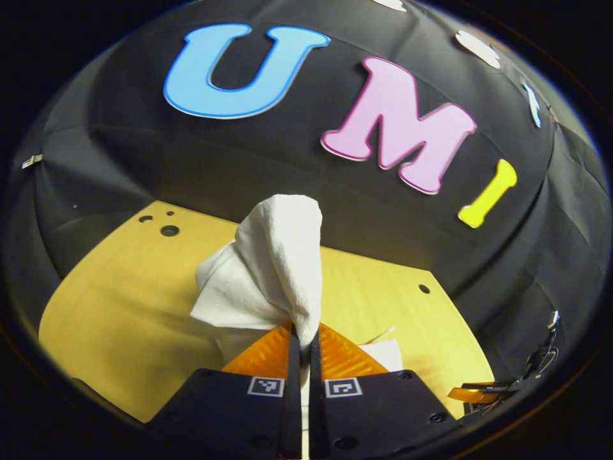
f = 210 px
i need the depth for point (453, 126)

I'd say 33.3 centimetres.

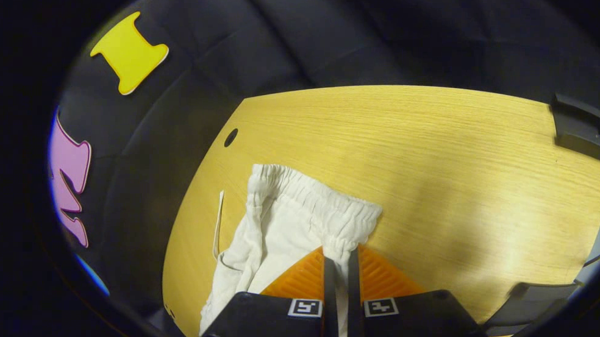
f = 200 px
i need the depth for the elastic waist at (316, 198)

I'd say 17.8 centimetres.

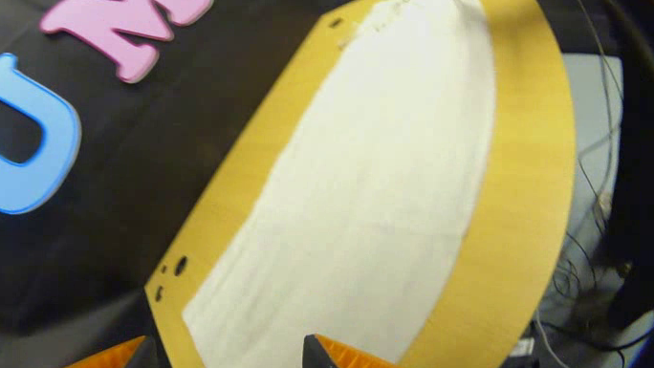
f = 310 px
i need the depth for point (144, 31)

I'd say 51.6 centimetres.

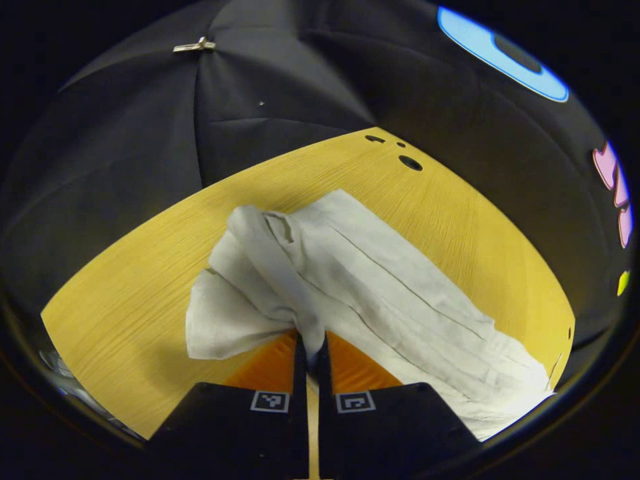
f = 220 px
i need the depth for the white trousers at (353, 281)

I'd say 15.2 centimetres.

